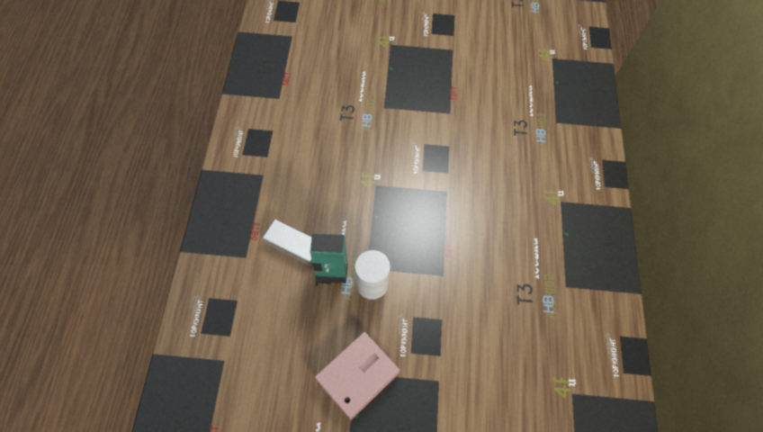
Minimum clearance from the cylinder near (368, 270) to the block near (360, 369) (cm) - 4.3 centimeters
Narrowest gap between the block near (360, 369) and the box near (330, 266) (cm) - 6.5 centimeters
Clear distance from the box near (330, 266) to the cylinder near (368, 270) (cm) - 1.1 centimeters
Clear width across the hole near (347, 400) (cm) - 0.7 centimeters
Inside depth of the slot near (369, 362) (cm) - 0.4 centimeters
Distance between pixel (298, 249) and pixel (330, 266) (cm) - 6.3 centimeters
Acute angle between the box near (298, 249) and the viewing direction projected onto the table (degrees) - 66 degrees
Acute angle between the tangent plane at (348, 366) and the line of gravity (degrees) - 90 degrees
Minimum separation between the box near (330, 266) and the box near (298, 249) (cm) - 0.6 centimeters
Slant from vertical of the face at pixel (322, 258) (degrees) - 0 degrees
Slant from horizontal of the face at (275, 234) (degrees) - 0 degrees
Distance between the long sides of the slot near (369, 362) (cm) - 0.8 centimeters
